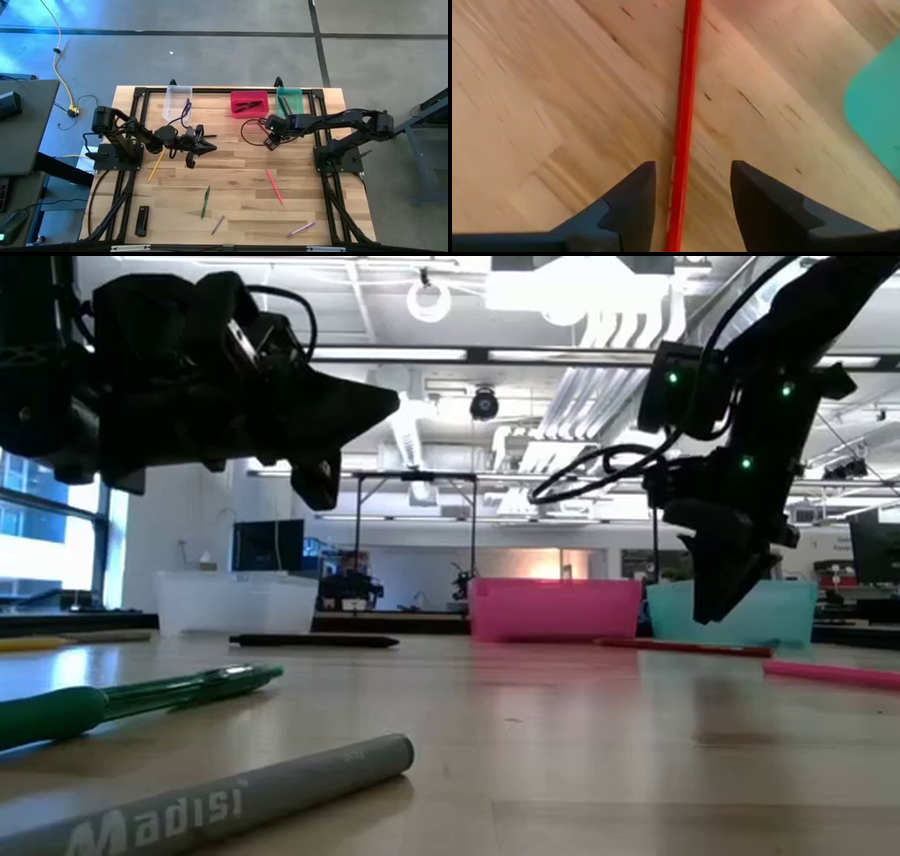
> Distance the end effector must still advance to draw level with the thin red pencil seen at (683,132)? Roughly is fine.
0.03 m.
